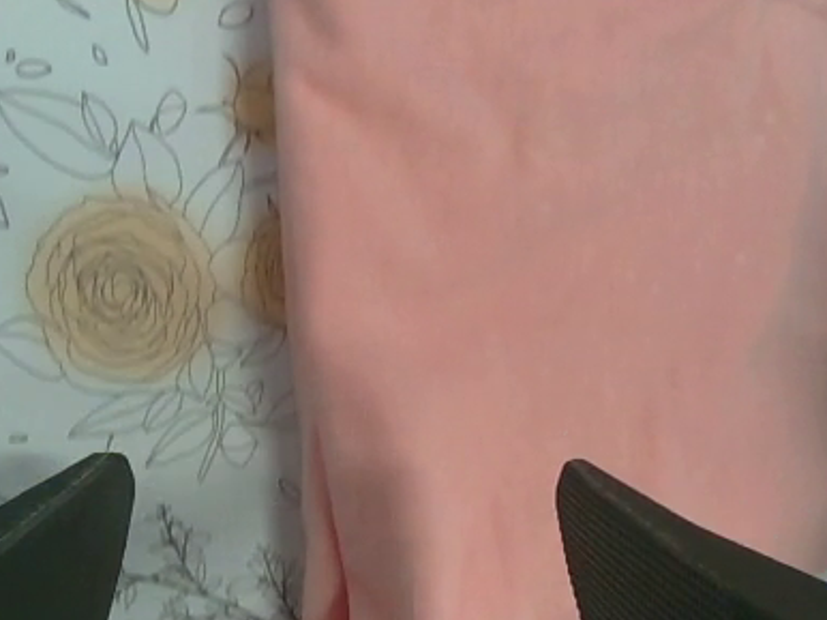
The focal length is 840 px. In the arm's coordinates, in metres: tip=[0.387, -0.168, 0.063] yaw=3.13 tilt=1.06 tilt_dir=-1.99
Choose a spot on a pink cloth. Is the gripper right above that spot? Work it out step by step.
Pink cloth: at (560, 65)
Where the gripper would land: (222, 464)
Offset right in the image: about 0.083 m
Offset up in the image: about 0.102 m
Image right, in the arm's axes = (cos(yaw), sin(yaw)) = (cos(3.13), sin(3.13)) = (-1.000, 0.012)
Image up, in the arm's axes = (-sin(yaw), cos(yaw)) = (-0.012, -1.000)
Move = offset right * image right + offset up * image up = 0.083 * (-1.000, 0.012) + 0.102 * (-0.012, -1.000) = (-0.084, -0.101) m
Target = tip + move = (0.387, -0.168) + (-0.084, -0.101) = (0.303, -0.269) m
Distance to move = sqrt((-0.084)^2 + (-0.101)^2) = 0.131 m
Lined up (within 0.02 m)? 0.131 >= 0.02, so no
